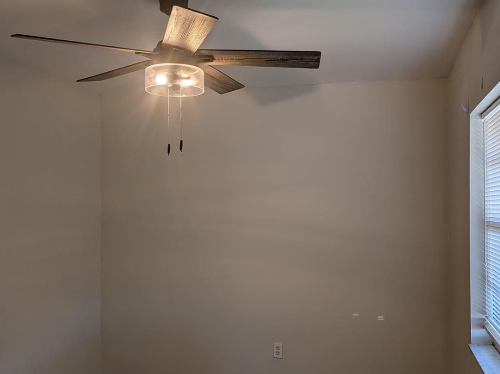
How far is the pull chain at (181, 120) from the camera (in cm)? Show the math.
Opposite edges: (181, 97), (180, 151)
Real size ≈ 24.9 cm
Size in the image = √((181 - 180)² + (151 - 97)²) = 54 px
Focal length ≈ 510 px
Distance from the camera = focal length · real size / size in the image = 510 · 24.9 / 54 = 235.2 cm
